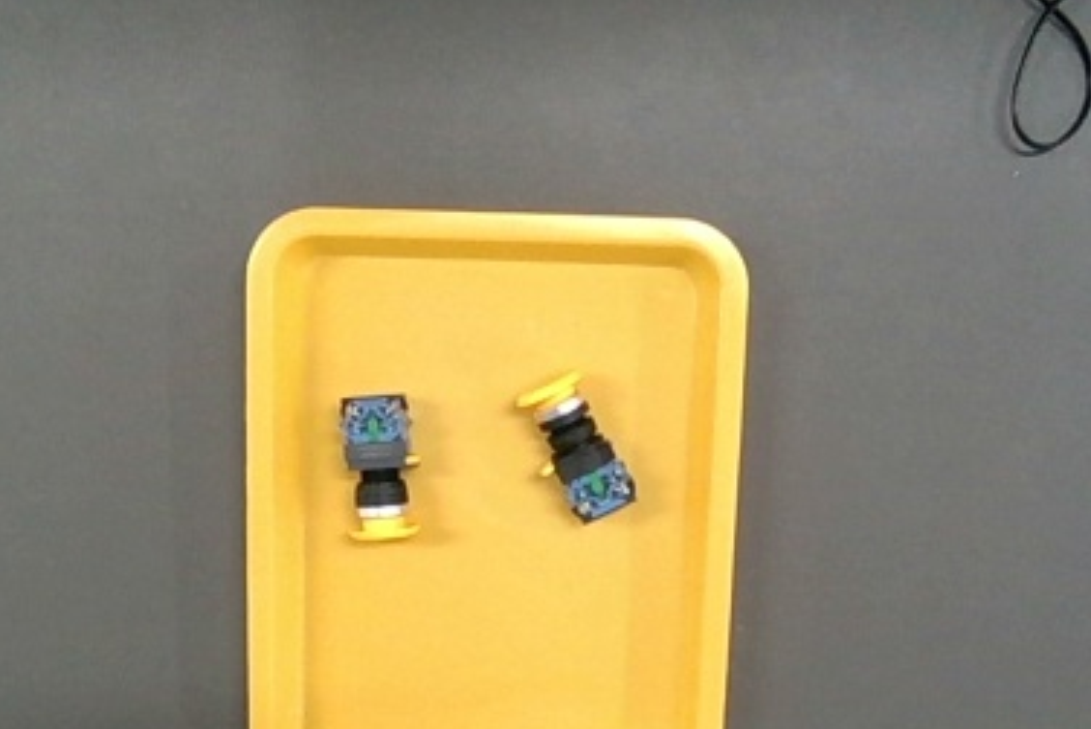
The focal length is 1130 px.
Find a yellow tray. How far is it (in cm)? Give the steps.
Location: (515, 660)
Edge pixels: (248, 506), (732, 523)
Apparent size = √((732 − 248)² + (523 − 506)²) = 484 px
Physical size ≈ 26.4 cm
Distance = focal length × physical size / apparent size = 1130 × 26.4 / 484 = 61.6 cm
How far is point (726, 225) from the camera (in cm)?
61.0
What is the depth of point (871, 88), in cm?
59.7
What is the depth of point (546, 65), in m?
0.60
